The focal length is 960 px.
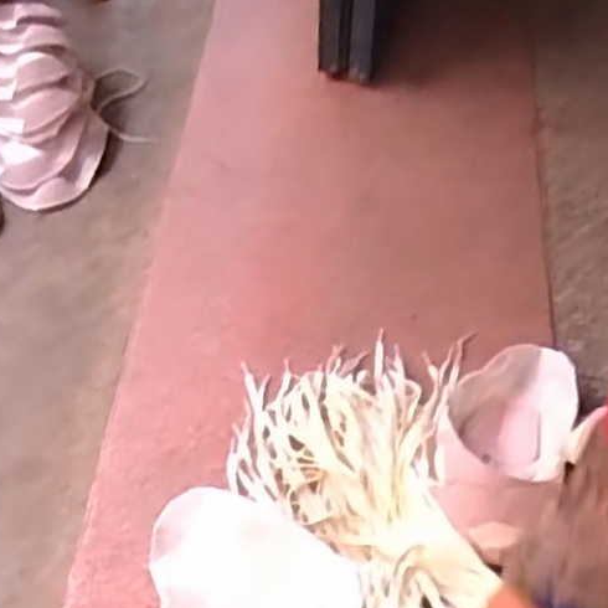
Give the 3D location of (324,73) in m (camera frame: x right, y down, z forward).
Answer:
(0.033, -0.350, 1.504)

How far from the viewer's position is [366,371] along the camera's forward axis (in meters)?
1.113

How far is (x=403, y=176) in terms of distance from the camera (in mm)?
1354

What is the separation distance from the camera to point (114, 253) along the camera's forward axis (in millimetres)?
1267

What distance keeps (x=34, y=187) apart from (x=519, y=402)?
2.403 ft

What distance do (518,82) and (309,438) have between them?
685 millimetres

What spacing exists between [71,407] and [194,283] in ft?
0.732

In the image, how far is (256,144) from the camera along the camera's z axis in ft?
4.409

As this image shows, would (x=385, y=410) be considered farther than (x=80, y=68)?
No

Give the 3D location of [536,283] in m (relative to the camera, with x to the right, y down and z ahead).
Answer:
(0.329, -0.028, 1.355)

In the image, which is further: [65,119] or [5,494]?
[65,119]

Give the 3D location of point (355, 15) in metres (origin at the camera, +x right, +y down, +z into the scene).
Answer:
(0.075, -0.408, 1.401)

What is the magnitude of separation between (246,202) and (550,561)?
1053 mm

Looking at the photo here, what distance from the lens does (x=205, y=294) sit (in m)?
1.225

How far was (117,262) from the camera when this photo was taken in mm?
1256

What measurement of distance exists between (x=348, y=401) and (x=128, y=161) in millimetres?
540

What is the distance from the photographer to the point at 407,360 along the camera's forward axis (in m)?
1.143

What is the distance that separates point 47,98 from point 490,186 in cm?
63.3

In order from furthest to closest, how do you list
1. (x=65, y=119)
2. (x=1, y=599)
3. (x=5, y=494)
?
(x=65, y=119) > (x=5, y=494) > (x=1, y=599)

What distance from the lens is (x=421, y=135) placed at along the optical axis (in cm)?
137.6

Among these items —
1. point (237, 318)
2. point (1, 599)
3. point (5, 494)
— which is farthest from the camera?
point (237, 318)

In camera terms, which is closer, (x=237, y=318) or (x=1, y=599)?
(x=1, y=599)

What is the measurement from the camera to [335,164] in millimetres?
1347
